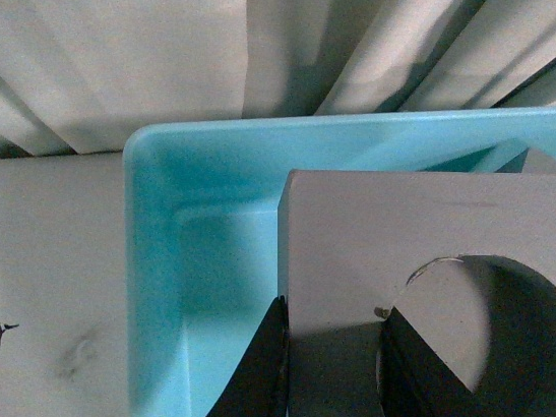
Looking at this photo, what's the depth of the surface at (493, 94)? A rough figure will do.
I'd estimate 25 cm.
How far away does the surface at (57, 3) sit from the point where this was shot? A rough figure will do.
14 cm from the camera.
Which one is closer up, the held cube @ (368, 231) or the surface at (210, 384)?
The held cube @ (368, 231), it seems.
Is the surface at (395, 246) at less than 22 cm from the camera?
yes
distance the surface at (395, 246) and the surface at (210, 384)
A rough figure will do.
Around 19 cm, point to point.
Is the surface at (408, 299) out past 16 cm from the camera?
no
